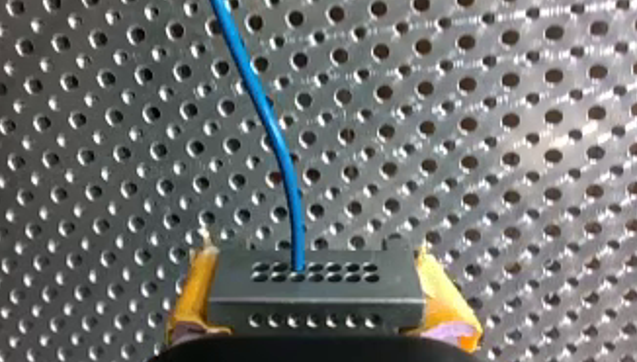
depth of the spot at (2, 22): 29.8cm.
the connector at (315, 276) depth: 11.9cm.
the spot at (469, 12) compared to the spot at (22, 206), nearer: The spot at (469, 12).
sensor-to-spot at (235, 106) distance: 30.0cm.
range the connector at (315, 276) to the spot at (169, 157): 20.9cm.
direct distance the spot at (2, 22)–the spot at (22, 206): 9.8cm.
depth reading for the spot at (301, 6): 28.4cm.
